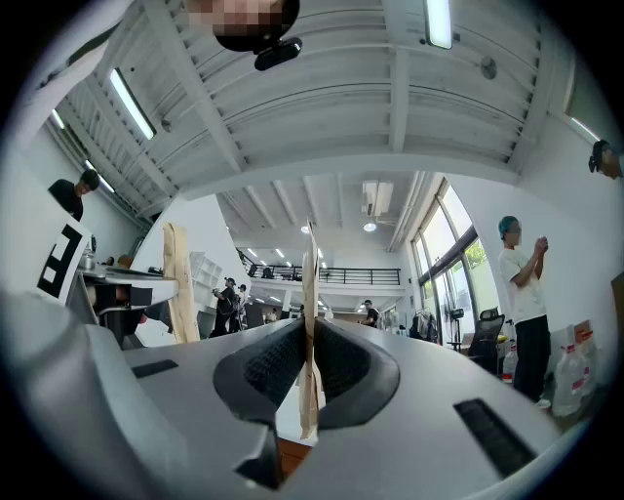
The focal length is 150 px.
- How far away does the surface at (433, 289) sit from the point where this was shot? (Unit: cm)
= 357.5
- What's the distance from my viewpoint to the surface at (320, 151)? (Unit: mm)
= 1422
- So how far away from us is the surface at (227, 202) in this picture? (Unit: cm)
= 620.1
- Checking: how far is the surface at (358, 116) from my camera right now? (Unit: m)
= 1.112
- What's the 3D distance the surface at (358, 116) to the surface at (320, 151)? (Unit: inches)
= 20.8
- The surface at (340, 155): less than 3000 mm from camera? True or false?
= True
